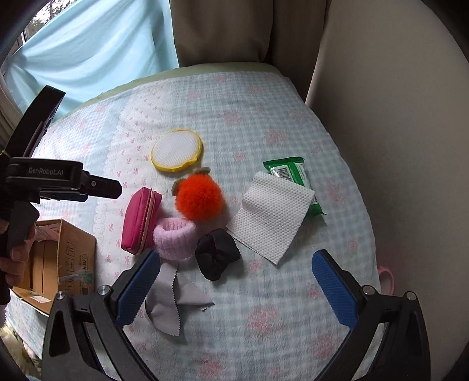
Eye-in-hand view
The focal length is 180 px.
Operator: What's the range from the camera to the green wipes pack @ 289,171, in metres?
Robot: Approximately 0.285 m.
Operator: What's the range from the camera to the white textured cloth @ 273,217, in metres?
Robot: Approximately 0.255 m.
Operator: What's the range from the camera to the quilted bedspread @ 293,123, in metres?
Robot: Approximately 0.374 m.
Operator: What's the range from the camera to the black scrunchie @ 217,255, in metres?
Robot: Approximately 0.232 m.
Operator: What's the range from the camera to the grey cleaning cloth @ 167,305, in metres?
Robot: Approximately 0.211 m.
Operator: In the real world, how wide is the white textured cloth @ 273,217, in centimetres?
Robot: roughly 9.7 cm
